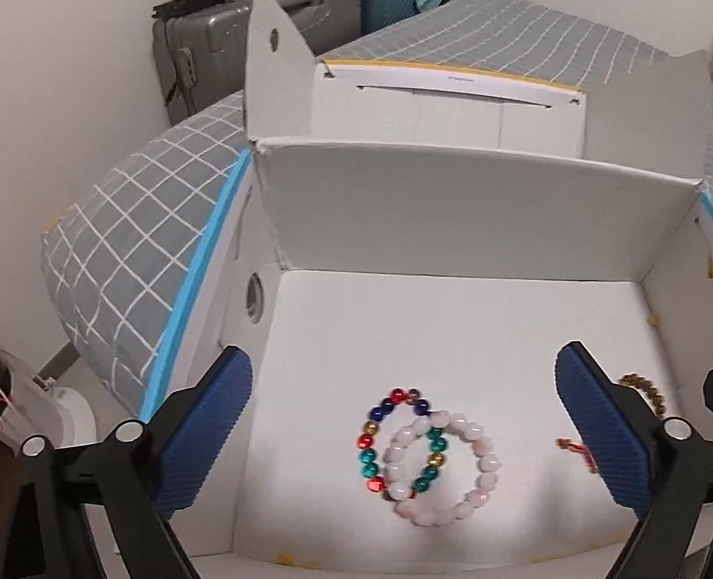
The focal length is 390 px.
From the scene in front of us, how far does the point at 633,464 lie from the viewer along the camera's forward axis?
2.42 inches

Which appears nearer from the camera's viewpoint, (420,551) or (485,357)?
(420,551)

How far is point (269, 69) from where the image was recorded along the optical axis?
24.5cm

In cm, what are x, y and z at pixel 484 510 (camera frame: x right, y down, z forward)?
(7.2, 13.6, 20.1)

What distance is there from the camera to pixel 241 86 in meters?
0.639

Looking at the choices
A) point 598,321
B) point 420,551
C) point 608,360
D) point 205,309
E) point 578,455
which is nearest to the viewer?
point 205,309

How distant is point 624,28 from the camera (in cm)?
75.7

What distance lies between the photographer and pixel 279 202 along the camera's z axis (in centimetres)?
25.7

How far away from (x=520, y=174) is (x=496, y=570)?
247 millimetres

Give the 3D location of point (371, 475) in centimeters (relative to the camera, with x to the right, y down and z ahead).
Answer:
(0.6, 11.1, 21.4)

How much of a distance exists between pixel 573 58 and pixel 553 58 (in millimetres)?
62

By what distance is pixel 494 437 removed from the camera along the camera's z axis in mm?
227

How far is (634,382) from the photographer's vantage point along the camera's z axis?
231 mm

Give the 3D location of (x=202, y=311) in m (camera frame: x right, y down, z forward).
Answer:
(-0.070, 0.011, 0.168)

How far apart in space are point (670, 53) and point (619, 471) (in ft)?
4.207

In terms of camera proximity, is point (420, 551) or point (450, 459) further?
point (450, 459)

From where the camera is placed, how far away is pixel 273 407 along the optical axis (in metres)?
0.248

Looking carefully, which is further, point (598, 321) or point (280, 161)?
point (598, 321)

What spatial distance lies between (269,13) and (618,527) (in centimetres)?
43.1

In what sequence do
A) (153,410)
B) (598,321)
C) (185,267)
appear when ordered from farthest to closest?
(185,267)
(598,321)
(153,410)

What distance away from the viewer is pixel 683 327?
0.744 feet

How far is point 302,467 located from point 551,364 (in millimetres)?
185

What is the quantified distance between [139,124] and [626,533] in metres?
1.023
